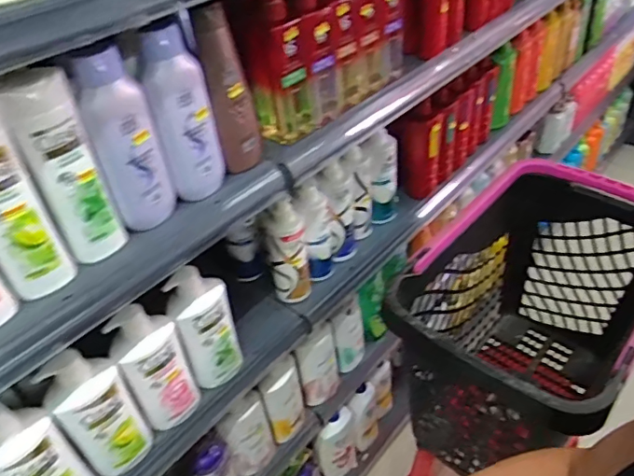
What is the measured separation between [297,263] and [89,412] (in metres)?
0.428

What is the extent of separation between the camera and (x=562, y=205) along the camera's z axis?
115.3 cm

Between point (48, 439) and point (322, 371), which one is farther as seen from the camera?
point (322, 371)

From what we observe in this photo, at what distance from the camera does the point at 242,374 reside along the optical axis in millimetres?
920

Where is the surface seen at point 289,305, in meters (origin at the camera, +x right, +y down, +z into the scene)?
(-0.053, 0.132, 1.035)

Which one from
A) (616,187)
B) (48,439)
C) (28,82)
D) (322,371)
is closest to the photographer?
(28,82)

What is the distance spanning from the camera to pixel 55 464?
68.5 cm

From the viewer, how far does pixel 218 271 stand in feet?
3.490

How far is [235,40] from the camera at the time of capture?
27.47 inches

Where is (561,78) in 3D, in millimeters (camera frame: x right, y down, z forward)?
(793, -515, 1664)

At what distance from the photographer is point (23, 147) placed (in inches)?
21.15

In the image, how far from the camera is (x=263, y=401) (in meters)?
1.069

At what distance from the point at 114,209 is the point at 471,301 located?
2.755 feet

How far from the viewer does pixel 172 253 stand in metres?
0.717

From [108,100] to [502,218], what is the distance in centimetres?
90.3

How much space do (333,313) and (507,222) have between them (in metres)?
0.458

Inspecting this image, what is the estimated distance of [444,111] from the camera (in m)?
1.173

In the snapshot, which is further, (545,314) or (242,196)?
(545,314)

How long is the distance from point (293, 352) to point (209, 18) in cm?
69.4

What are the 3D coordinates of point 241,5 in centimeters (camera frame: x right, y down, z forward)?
(-9.7, -29.8, 68.5)

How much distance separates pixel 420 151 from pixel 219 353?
65.1 centimetres

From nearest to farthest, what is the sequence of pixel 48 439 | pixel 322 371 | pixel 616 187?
pixel 48 439, pixel 616 187, pixel 322 371

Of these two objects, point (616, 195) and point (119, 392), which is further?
point (616, 195)
